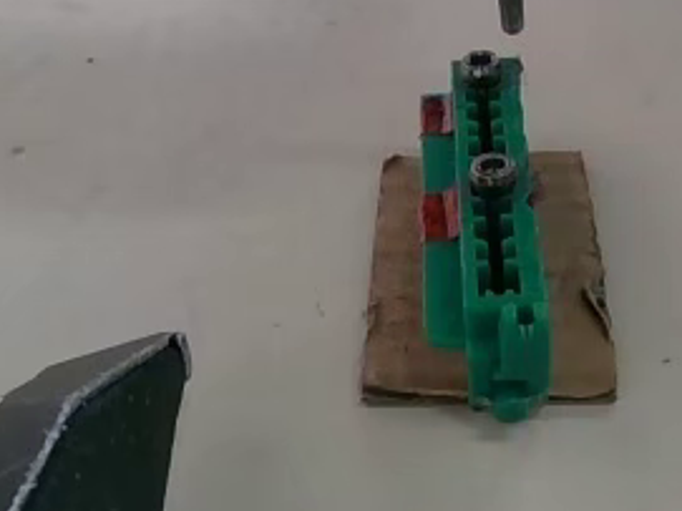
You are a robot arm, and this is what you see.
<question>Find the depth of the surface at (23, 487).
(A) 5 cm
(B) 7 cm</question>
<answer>(B)</answer>
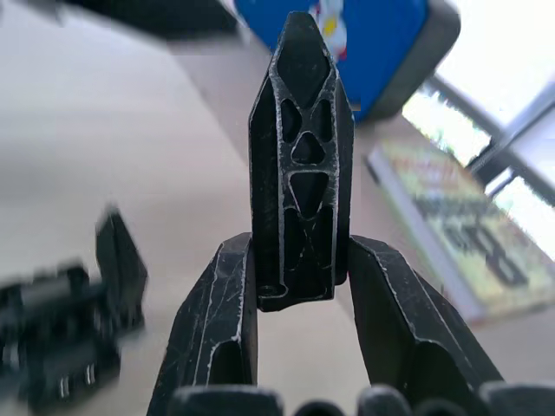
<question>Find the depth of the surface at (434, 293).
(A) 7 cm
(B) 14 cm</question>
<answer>(A)</answer>
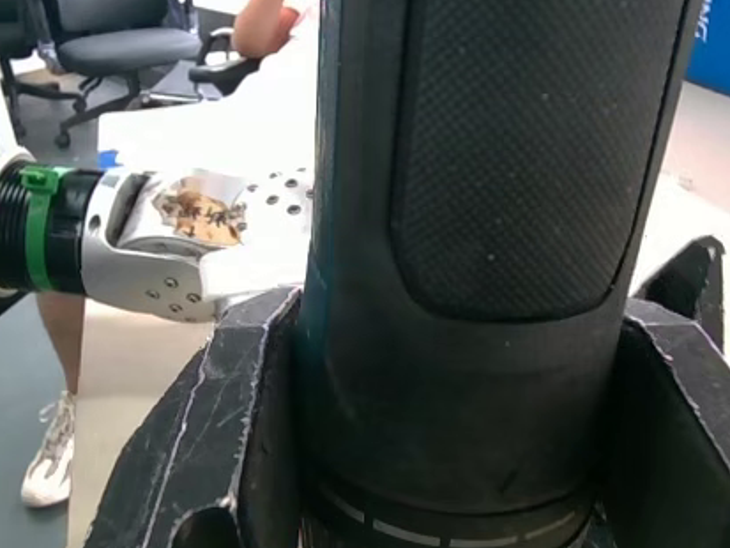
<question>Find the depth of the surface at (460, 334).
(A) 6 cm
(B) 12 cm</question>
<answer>(A)</answer>
